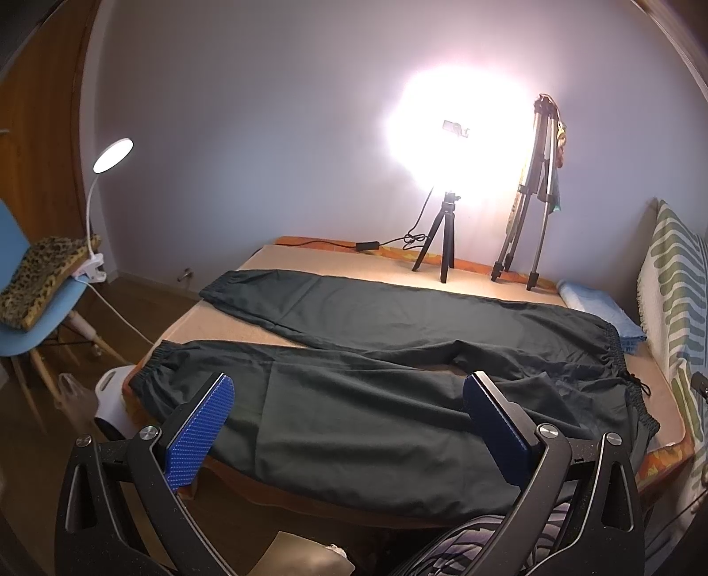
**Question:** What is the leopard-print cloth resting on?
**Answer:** The leopard-print cloth is resting on the blue chair.

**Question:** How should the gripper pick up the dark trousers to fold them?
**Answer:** Pinch the fabric gently at an edge, such as a leg cuff, and lift slowly.

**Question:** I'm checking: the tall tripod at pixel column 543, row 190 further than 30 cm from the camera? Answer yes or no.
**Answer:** Yes.

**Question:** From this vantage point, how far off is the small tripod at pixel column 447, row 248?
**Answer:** Approx. 54.4 cm.

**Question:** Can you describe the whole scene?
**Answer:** A pair of dark trousers is laid out flat on a low, bed-like surface against a plain wall. A bright light and two tripods stand at the back, and a blue chair with a clip-on lamp is off to the left. Two gripper jaws with blue pads reach in from the bottom of the view.

